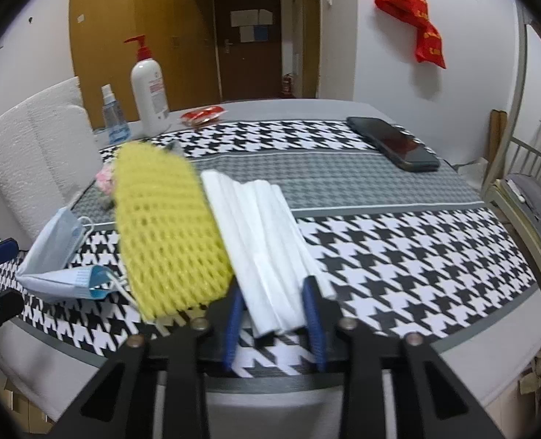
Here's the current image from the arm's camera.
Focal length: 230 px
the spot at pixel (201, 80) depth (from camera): 89.9 in.
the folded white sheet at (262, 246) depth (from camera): 5.2 in.
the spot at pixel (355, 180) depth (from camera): 8.5 in.
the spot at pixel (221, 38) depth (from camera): 105.2 in.
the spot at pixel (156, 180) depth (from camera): 4.9 in.
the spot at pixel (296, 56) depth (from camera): 103.4 in.
